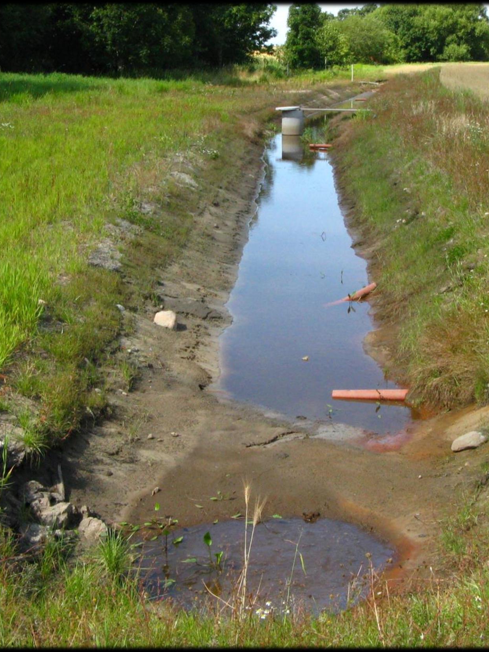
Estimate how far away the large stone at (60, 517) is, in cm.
586.3
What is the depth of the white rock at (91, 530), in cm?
592.2
